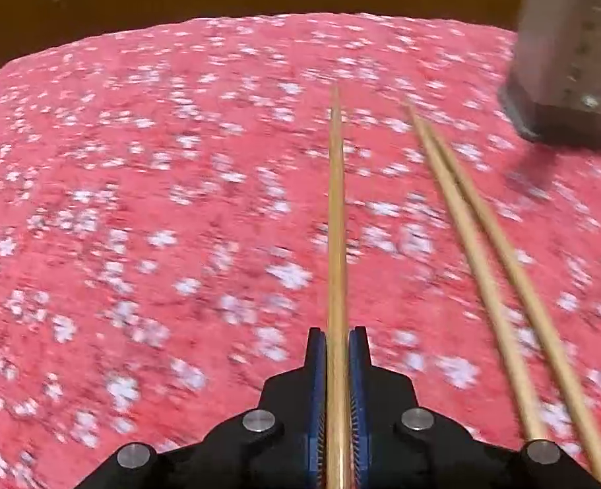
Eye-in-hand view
At what distance from the camera does point column 475, row 344 appear?
Answer: About 12.5 centimetres.
Along the viewing direction, how far away is point column 20, row 234?
Answer: About 16.6 centimetres.
Distance of point column 298, row 257 from the lens?
Answer: About 15.1 centimetres.
Which object, point column 526, row 227 or point column 471, row 396, has more distance to the camera?
Answer: Point column 526, row 227.
How far off is point column 132, row 326 from whoever took this picture?
Answer: About 13.5 centimetres.
Could you check if point column 296, row 313 is closer to the camera than 23 centimetres?
Answer: Yes.
Could you work out the distance between point column 20, row 234 and point column 296, row 313?
Answer: About 14.3 centimetres.
Please give distance of point column 475, row 344 from point column 526, row 227.
Answer: About 6.3 centimetres.
